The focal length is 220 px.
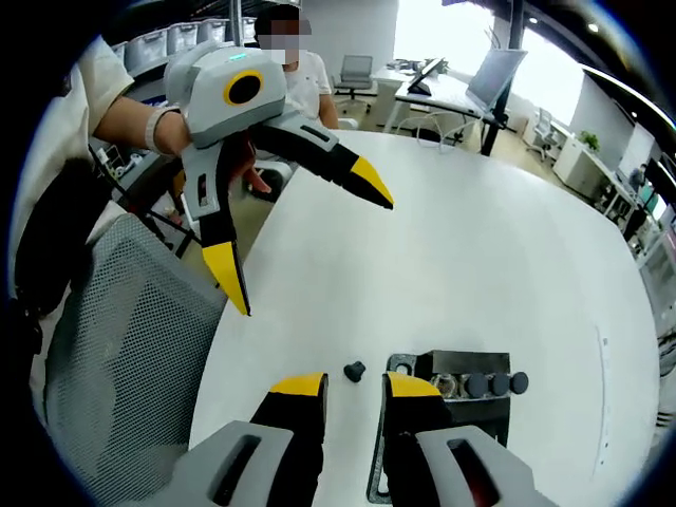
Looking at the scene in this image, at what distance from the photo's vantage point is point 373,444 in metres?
0.15

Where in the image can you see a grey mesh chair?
(128,337)

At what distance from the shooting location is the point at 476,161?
17.13 inches

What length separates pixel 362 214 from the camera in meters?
0.30

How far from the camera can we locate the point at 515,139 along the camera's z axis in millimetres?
2545

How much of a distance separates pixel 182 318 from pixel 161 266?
6.3 cm

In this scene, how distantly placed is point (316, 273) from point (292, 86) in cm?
82.4

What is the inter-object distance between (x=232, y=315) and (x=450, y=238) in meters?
0.29

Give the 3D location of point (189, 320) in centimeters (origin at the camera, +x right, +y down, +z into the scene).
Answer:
(-18.0, 6.1, 20.2)

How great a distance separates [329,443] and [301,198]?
12.51 inches

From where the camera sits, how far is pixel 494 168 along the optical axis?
0.42 metres

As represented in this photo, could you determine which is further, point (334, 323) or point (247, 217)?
point (247, 217)

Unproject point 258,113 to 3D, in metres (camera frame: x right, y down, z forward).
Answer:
(-0.066, -0.113, 0.126)

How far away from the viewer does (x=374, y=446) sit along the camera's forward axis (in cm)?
14.7

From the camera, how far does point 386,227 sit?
292mm

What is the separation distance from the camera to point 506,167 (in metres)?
0.44

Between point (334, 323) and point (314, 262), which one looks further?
point (314, 262)

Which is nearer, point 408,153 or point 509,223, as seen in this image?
point 509,223
